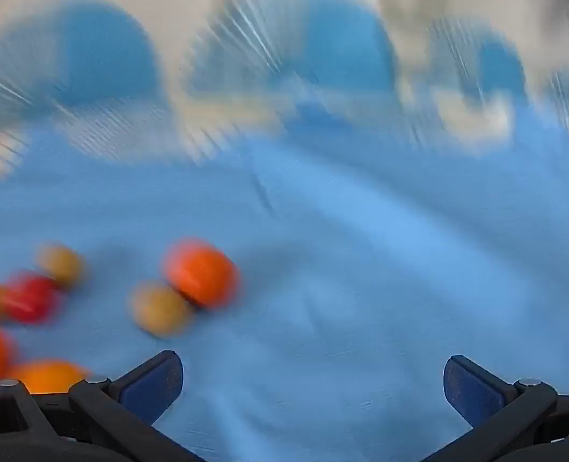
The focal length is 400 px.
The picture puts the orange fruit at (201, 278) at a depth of twenty-one centimetres.
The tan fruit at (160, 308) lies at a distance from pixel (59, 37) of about thirty-eight centimetres.
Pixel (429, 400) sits seventeen centimetres from the camera.
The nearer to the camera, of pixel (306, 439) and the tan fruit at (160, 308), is pixel (306, 439).
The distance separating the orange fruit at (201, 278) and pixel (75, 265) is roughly nine centimetres.
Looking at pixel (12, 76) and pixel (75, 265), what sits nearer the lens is pixel (75, 265).
